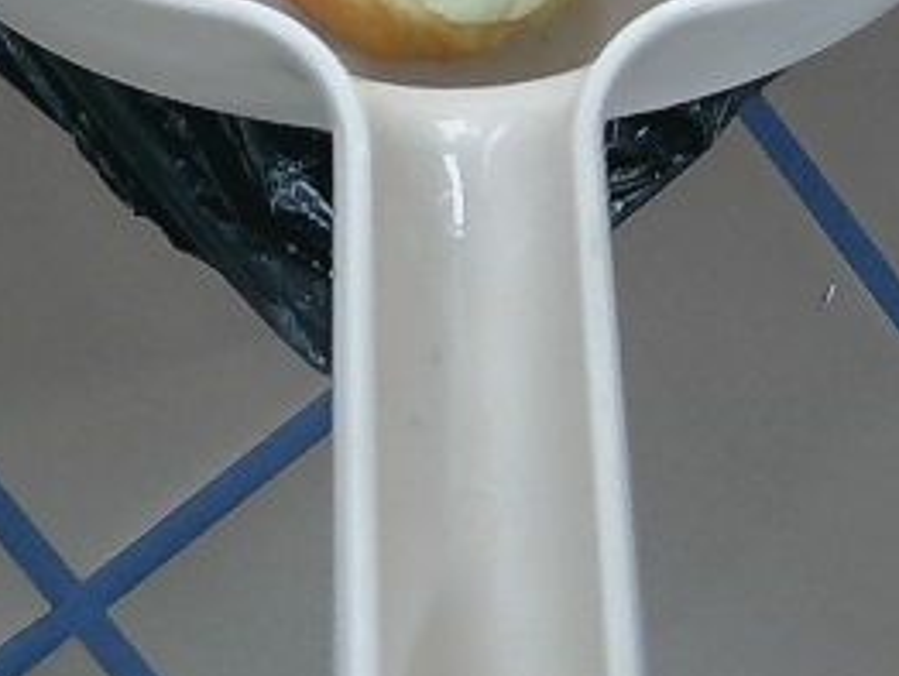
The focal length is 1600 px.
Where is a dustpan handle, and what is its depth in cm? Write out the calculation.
Position in the image: (485, 537)
Opposite edges: (342, 610), (634, 607)
Size in the image = sqrt((634 - 342)^2 + (610 - 607)^2) = 292 px
Physical size: about 2.7 cm
Depth = focal length * physical size / size in the image = 1600 * 2.7 / 292 = 14.8 cm
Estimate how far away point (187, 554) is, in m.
0.440
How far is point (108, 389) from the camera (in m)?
0.437
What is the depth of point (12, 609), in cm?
43.4
